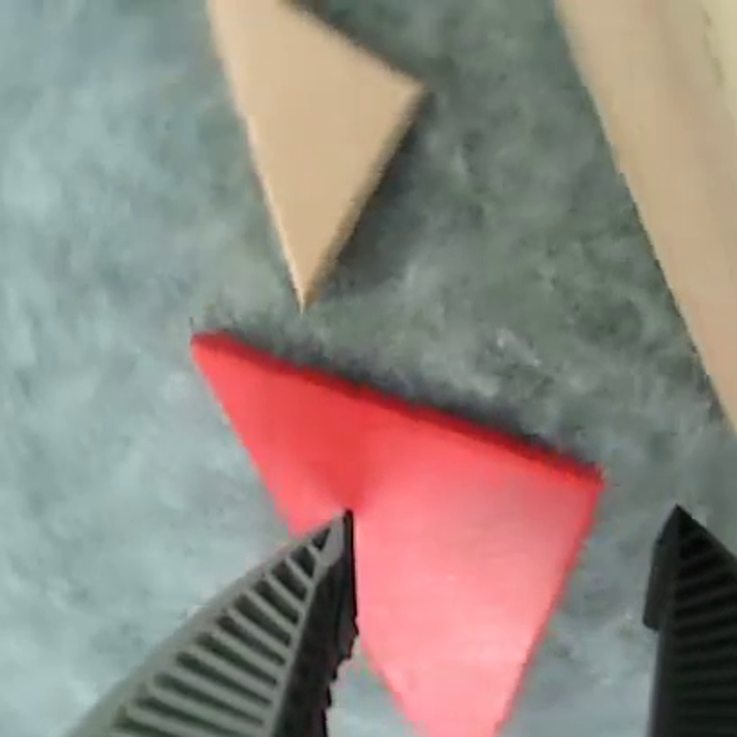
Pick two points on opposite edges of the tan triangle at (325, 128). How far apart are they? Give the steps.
True size ≈ 2.5 cm
Endpoints: (251, 153), (422, 97)
Size in the image = sqrt((422 - 251)^2 + (153 - 97)^2) = 180 px
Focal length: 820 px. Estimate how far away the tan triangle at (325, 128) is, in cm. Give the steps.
Depth = focal length * true size / size in the image = 820 * 2.5 / 180 = 11.4 cm
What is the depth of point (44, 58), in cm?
11.6
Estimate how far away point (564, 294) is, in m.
0.130
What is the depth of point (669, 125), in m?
0.111
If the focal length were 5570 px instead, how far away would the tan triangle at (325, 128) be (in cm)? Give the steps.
Depth = focal length * true size / size in the image = 5570 * 2.5 / 180 = 77.4 cm
